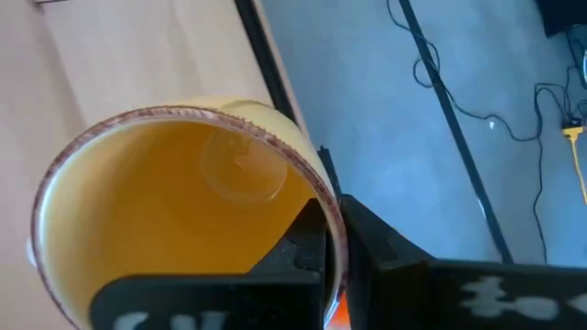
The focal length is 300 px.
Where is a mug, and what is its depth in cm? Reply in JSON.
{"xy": [178, 188], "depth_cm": 14.6}
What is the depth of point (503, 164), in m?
1.715
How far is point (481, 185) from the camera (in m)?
1.636
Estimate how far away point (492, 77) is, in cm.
177.9
